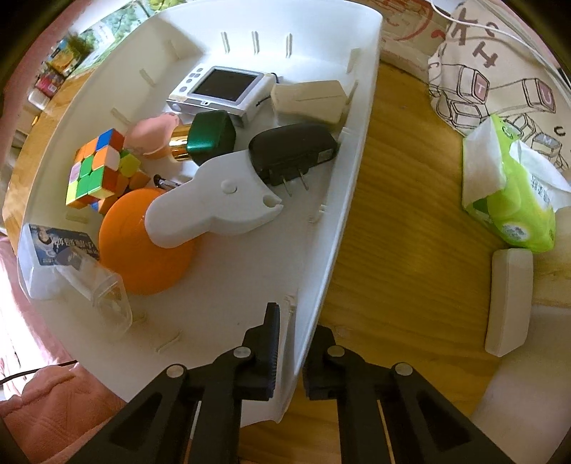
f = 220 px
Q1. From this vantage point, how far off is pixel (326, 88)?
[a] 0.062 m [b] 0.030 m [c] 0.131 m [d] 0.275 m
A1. c

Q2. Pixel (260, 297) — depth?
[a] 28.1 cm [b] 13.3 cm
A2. b

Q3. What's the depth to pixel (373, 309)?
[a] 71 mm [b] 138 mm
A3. b

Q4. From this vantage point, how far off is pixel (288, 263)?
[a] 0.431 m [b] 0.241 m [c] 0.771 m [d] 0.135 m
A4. d

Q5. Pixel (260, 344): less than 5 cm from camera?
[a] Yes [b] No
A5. b

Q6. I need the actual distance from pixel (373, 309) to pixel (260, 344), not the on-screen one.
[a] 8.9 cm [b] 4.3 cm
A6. a

